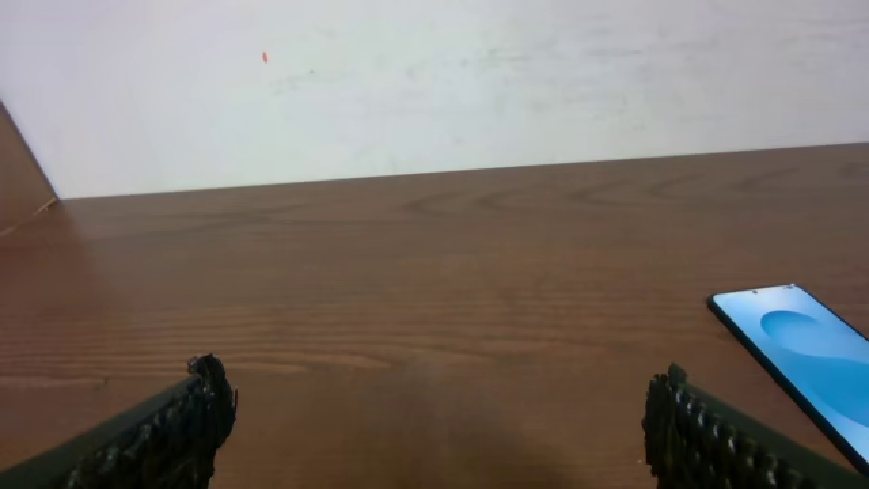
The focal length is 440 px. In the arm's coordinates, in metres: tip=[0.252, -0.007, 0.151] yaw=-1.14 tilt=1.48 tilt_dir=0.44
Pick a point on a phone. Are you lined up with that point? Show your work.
Phone: at (804, 344)
Going straight down, the gripper lands: below the image
Offset right in the image ≈ 0.245 m
Offset up in the image ≈ 0.160 m
Image right, in the arm's axes = (cos(yaw), sin(yaw)) = (cos(-1.14), sin(-1.14)) = (0.418, -0.909)
Image up, in the arm's axes = (-sin(yaw), cos(yaw)) = (0.909, 0.418)
Move = offset right · image right + offset up · image up = 0.245 · (0.418, -0.909) + 0.160 · (0.909, 0.418) = (0.248, -0.156) m
Target = tip + move = (0.252, -0.007) + (0.248, -0.156) = (0.500, -0.163) m
Length of the move = √(0.248² + (-0.156)²) = 0.293 m
Lined up (within 0.02 m)? 0.293 ≥ 0.02, so no
